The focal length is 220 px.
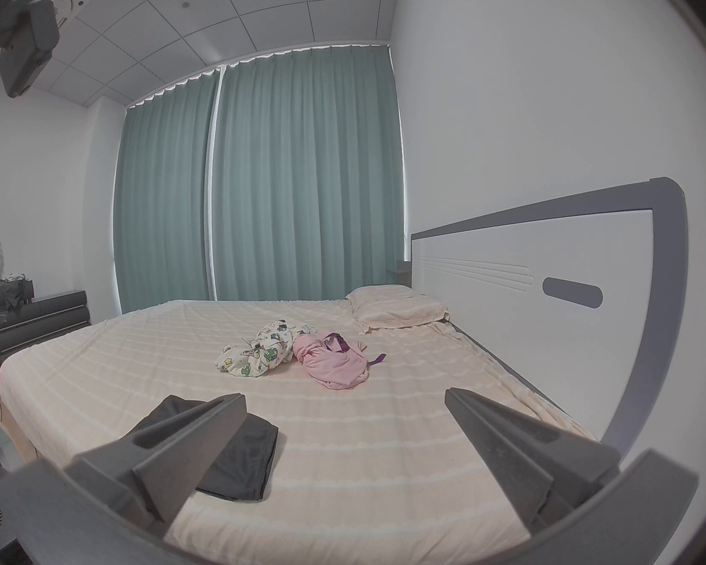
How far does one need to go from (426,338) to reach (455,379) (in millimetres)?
286

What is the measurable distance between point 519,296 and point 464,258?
34.1cm

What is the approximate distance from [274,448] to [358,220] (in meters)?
1.749

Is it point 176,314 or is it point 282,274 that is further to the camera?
point 282,274

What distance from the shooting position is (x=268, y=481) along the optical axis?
25.5cm

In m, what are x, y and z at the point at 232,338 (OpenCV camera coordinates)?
(-0.508, 0.238, 0.832)

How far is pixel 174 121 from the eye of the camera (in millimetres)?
1608

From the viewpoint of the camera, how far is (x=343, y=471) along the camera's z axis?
28.6 centimetres

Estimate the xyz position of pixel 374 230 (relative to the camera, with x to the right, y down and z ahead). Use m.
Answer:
(0.189, -0.449, 1.874)

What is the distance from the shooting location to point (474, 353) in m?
0.667

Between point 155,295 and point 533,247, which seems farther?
point 155,295

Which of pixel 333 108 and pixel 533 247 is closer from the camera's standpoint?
pixel 533 247

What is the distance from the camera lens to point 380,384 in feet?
1.795

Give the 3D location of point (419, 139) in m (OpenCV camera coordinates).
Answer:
(0.456, -0.951, 1.289)

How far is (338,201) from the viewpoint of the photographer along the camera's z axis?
1812mm

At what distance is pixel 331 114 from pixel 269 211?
3.466 feet

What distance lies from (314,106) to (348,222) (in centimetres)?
116.5

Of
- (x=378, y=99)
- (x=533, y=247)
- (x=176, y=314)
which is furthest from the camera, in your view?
(x=378, y=99)

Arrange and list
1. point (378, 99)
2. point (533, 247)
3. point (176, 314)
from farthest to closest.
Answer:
point (378, 99), point (176, 314), point (533, 247)

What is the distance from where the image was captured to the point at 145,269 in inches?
72.11

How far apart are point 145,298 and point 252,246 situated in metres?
1.533

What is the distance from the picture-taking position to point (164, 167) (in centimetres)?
168.7

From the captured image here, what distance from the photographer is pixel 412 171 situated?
1523 millimetres
